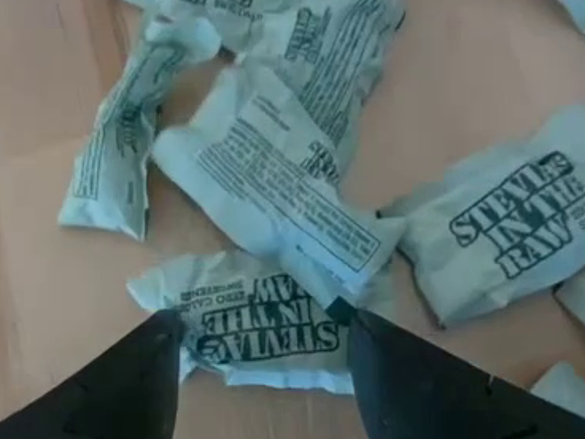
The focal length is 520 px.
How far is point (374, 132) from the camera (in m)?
0.121
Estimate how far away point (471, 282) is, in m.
0.108
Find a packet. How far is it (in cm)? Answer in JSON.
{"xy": [231, 326], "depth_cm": 10.6}
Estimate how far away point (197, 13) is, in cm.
12.6
